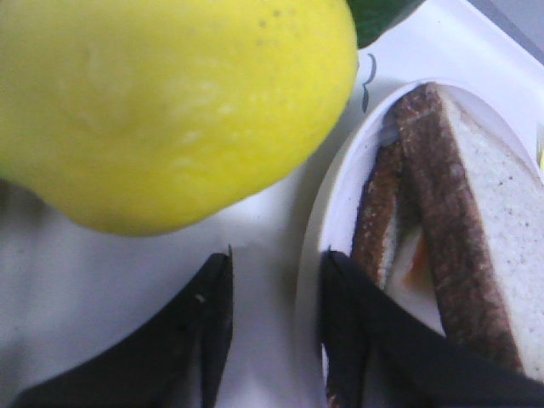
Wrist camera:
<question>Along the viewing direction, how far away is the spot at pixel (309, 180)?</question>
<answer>6.1 inches</answer>
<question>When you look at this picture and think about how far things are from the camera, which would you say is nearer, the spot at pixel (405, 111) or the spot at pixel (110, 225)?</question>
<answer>The spot at pixel (110, 225)</answer>
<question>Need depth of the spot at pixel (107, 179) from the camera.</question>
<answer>2.9 inches</answer>
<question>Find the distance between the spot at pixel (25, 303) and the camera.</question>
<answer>3.7 inches</answer>
